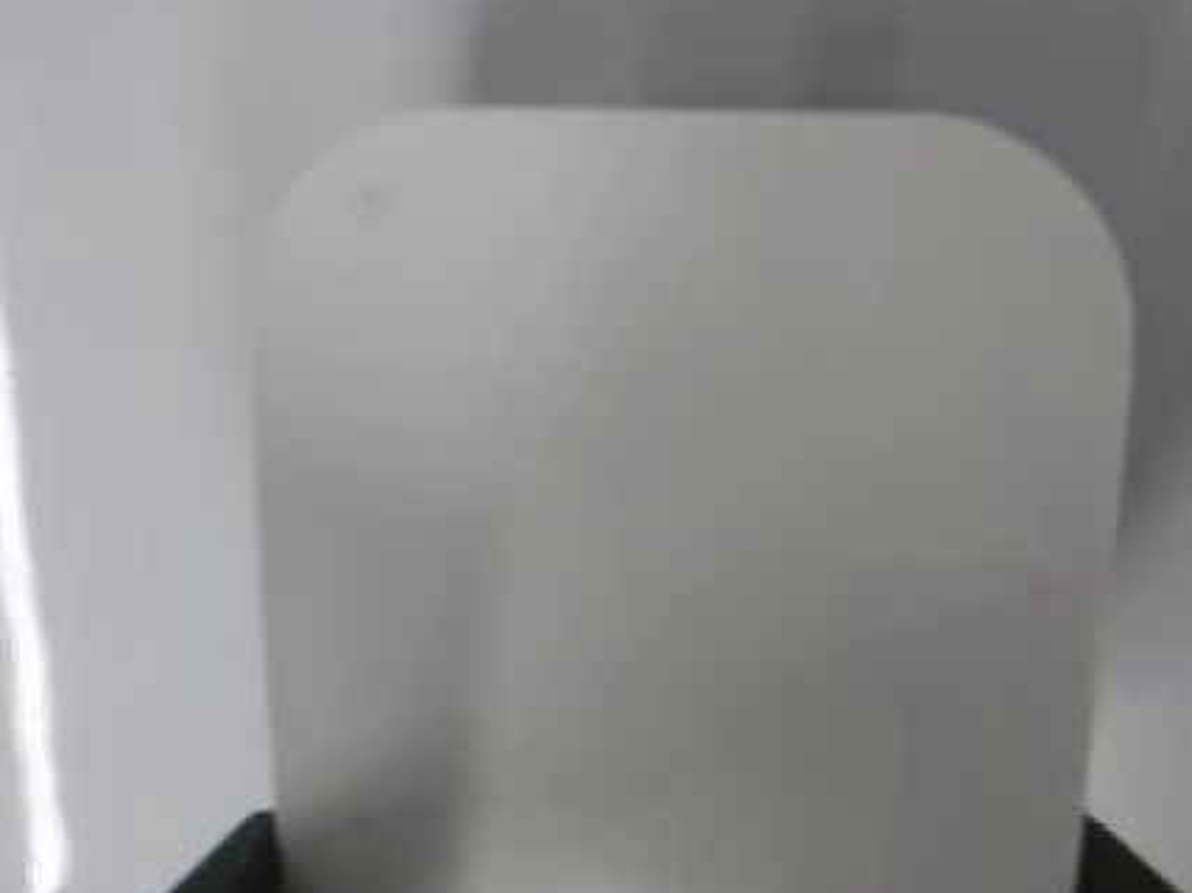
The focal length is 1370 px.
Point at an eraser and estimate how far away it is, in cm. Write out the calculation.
Position in the image: (688, 665)
Edges: (274, 719), (1087, 719)
Span in the image = 1087 - 274 = 813 px
Physical span ≈ 6.0 cm
Depth = focal length × physical span / span in the image = 1370 × 6.0 / 813 = 10.1 cm
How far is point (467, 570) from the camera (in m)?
0.099
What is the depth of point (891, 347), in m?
0.093
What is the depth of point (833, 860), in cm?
10.3
